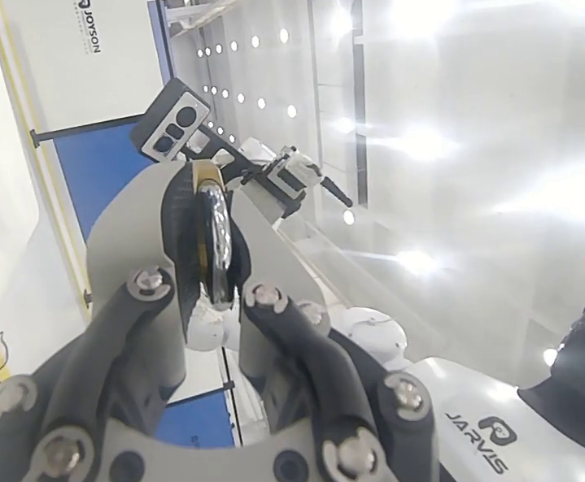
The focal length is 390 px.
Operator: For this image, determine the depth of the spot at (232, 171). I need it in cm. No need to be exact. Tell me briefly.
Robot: The z-distance from the camera to the spot at (232, 171) is 36 centimeters.
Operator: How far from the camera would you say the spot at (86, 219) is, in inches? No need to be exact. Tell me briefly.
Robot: The spot at (86, 219) is at a depth of 118 inches.
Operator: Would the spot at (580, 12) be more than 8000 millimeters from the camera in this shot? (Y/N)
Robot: N
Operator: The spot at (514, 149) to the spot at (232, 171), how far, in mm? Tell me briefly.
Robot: The Euclidean distance from the spot at (514, 149) to the spot at (232, 171) measures 4849 millimeters.
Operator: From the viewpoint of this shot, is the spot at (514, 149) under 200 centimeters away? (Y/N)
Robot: N
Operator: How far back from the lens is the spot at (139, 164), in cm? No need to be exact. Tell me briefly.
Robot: The spot at (139, 164) lies at roughly 301 centimeters from the camera.
